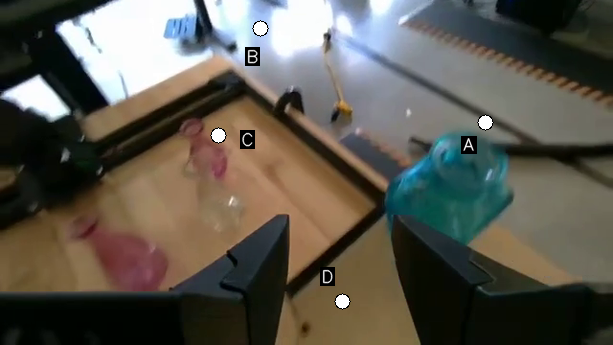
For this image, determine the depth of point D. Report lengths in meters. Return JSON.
{"estimate_m": 0.27}

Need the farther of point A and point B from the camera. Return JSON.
{"estimate": "point B"}

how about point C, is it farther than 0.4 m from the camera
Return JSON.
{"estimate": true}

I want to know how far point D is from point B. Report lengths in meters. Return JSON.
{"estimate_m": 2.69}

